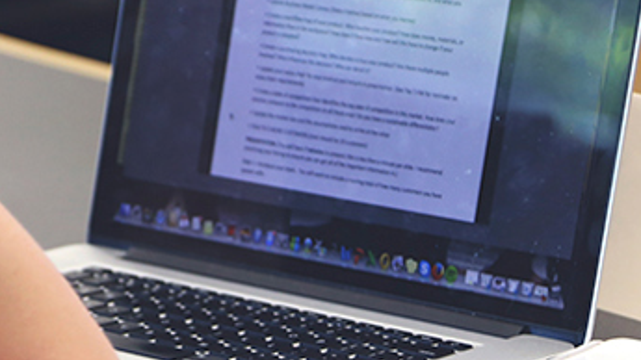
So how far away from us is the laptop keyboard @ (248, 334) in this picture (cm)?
Around 131.4 centimetres.

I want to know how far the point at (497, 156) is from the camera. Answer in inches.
About 52.7 inches from the camera.

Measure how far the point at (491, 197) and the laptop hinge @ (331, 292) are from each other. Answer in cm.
I'd say 12.9 centimetres.

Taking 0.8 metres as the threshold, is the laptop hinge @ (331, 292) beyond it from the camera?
Yes.

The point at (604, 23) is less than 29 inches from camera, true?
No.

